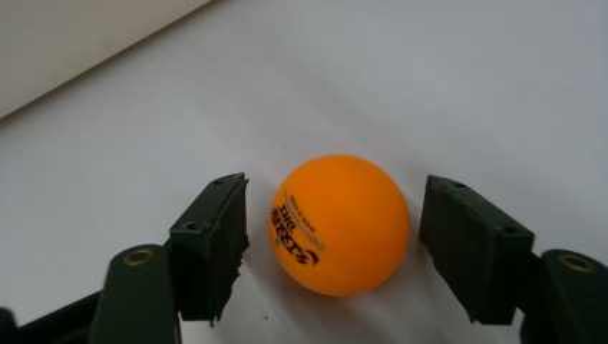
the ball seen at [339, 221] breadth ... 0.038 m
